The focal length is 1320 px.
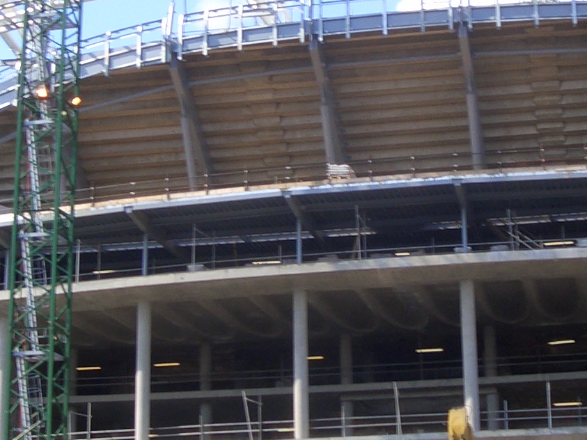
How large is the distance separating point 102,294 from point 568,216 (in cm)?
1503

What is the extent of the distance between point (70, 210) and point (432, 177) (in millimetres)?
11825

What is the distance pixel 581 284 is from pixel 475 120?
752cm

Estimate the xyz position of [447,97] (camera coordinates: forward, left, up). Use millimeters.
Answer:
(46180, -5425, 4307)

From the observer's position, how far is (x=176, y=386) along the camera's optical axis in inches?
2072

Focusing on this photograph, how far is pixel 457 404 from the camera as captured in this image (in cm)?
4403

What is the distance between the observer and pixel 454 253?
41.5 metres

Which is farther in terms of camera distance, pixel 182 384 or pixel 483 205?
pixel 182 384

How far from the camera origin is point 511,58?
1764 inches

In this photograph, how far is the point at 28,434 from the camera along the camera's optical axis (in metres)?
41.2

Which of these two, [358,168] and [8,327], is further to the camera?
[358,168]

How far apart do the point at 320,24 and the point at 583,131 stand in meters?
10.2

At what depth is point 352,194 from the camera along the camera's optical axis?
40097 millimetres

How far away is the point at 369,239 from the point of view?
145ft

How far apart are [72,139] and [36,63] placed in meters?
3.75

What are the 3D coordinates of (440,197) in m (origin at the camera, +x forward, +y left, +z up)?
(40.58, -4.54, 0.70)

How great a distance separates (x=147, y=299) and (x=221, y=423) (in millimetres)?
6833

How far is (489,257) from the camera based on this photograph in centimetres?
3813

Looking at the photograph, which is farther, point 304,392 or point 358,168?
point 358,168

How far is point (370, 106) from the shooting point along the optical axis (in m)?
46.9

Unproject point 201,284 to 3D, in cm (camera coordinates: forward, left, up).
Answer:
(4064, 279, -195)
